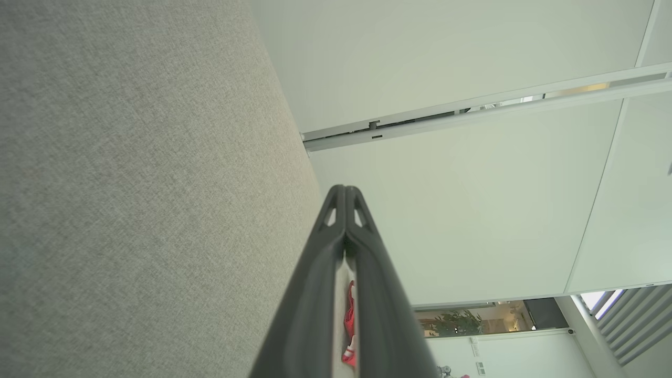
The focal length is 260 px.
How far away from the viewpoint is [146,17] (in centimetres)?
17.6

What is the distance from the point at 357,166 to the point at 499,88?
1.603 feet

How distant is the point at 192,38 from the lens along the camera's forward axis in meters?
0.218

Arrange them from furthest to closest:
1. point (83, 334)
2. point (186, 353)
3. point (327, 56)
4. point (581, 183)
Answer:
point (581, 183)
point (327, 56)
point (186, 353)
point (83, 334)

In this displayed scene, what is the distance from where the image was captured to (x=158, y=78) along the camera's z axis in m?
0.179

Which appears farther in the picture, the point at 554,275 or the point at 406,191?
the point at 554,275

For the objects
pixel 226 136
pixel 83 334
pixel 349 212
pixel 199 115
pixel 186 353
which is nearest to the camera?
pixel 349 212

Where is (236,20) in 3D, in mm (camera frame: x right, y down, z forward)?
(-118, -189, 298)

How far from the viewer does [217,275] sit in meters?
0.210

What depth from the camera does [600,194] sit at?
84.0 cm

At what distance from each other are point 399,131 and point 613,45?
0.586m

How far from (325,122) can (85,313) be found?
0.770m

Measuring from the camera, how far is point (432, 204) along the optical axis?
0.976m

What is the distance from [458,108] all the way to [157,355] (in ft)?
2.775

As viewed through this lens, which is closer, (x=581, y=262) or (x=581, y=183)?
(x=581, y=183)

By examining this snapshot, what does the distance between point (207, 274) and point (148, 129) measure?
4.59 inches

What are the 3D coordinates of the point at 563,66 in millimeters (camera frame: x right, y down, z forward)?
(611, -305, 658)

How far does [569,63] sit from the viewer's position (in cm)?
65.2

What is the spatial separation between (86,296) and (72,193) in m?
0.055

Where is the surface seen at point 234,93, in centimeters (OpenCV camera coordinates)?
(-10.7, -9.1, 26.7)

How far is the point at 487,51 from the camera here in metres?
0.666

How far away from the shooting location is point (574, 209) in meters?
0.888
